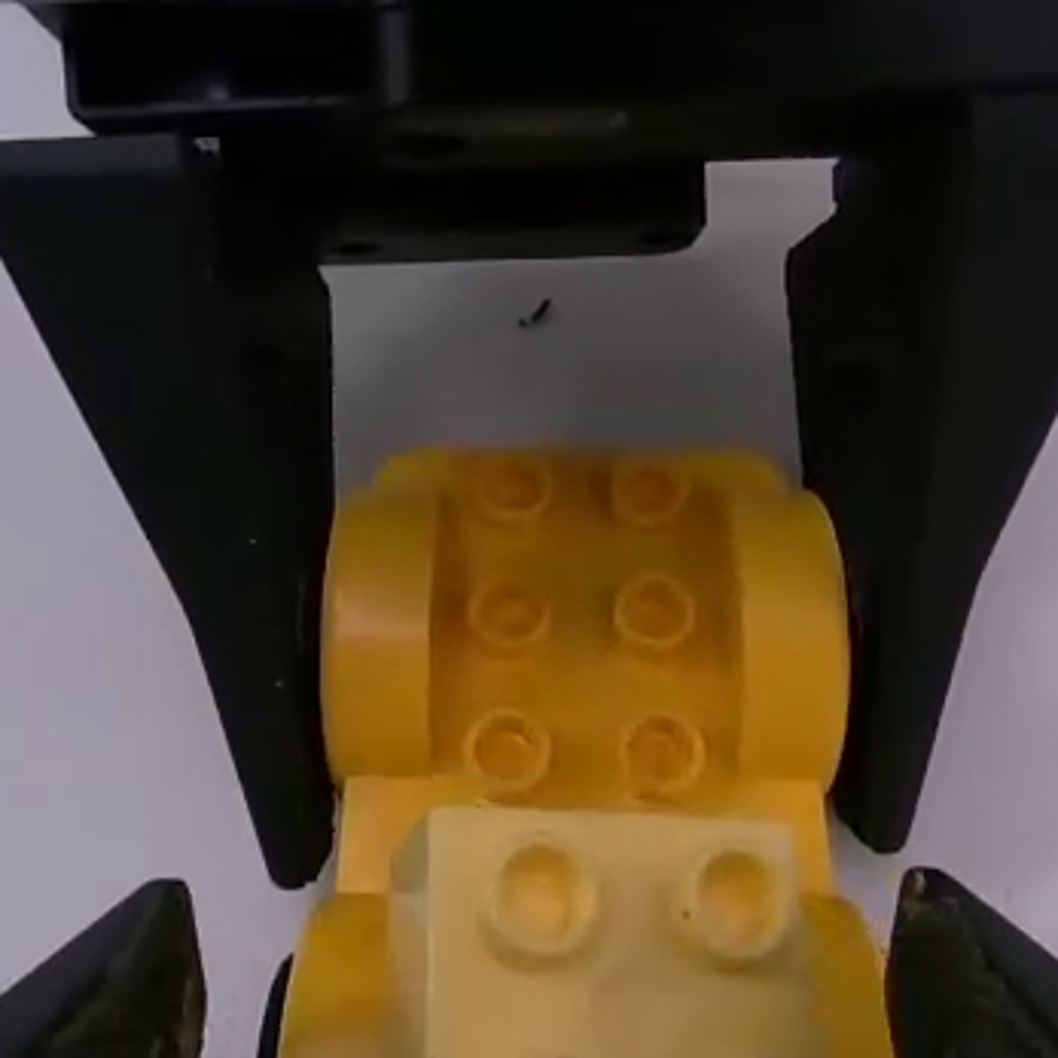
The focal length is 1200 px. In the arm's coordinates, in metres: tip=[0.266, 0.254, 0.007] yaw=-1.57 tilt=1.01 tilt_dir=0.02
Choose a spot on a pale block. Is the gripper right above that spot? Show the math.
Pale block: pixel (617, 1007)
Going straight down, the gripper lands at: (549, 943)
Gap right in the picture ≈ 0.005 m
Gap up in the picture ≈ -0.006 m
Picture right, in the arm's axes = (cos(yaw), sin(yaw)) = (cos(-1.57), sin(-1.57)) = (0.001, -1.000)
Picture up, in the arm's axes = (-sin(yaw), cos(yaw)) = (1.000, 0.001)
Move = gap right · picture right + gap up · picture up = 0.005 · (0.001, -1.000) + (-0.006) · (1.000, 0.001) = (-0.006, -0.005) m
Goal = tip + move = (0.266, 0.254) + (-0.006, -0.005) = (0.260, 0.249) m
Length of the move = √((-0.006)² + (-0.005)²) = 0.008 m
Lined up (within 0.02 m)? 0.008 < 0.02, so yes
